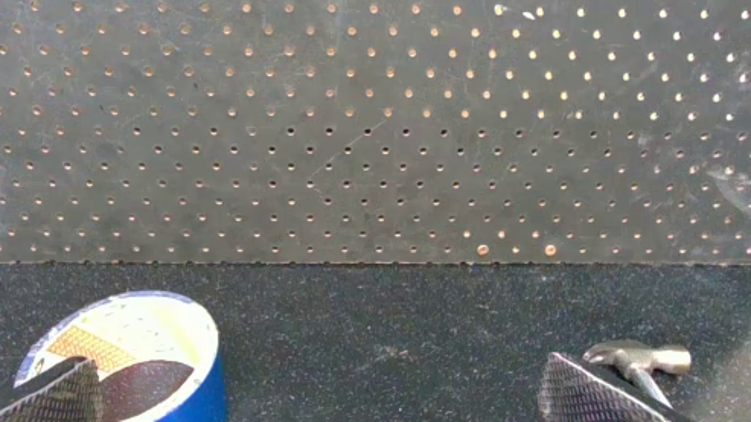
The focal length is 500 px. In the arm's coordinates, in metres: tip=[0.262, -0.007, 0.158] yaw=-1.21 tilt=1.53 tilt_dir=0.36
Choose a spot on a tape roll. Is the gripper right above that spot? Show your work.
Tape roll: pixel (147, 334)
Where the gripper would land: below the picture
Gap right in the picture ~ -0.101 m
Gap up in the picture ~ 0.137 m
Picture right, in the arm's axes = (cos(yaw), sin(yaw)) = (cos(-1.21), sin(-1.21)) = (0.353, -0.936)
Picture up, in the arm's axes = (-sin(yaw), cos(yaw)) = (0.936, 0.353)
Move = gap right * picture right + gap up * picture up = -0.101 * (0.353, -0.936) + 0.137 * (0.936, 0.353) = (0.093, 0.143) m
Target = tip + move = (0.262, -0.007) + (0.093, 0.143) = (0.355, 0.136) m
Length of the move = sqrt(0.093**2 + 0.143**2) = 0.171 m
Lined up (within 0.02 m)? 0.171 >= 0.02, so no
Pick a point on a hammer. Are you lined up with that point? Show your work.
Hammer: pixel (626, 355)
Where the gripper would land: below the picture
Gap right in the picture ~ 0.166 m
Gap up in the picture ~ 0.129 m
Picture right, in the arm's axes = (cos(yaw), sin(yaw)) = (cos(-1.21), sin(-1.21)) = (0.353, -0.936)
Picture up, in the arm's axes = (-sin(yaw), cos(yaw)) = (0.936, 0.353)
Move = gap right * picture right + gap up * picture up = 0.166 * (0.353, -0.936) + 0.129 * (0.936, 0.353) = (0.179, -0.110) m
Target = tip + move = (0.262, -0.007) + (0.179, -0.110) = (0.441, -0.117) m
Length of the move = sqrt(0.179**2 + (-0.110)**2) = 0.210 m
Lined up (within 0.02 m)? 0.210 >= 0.02, so no
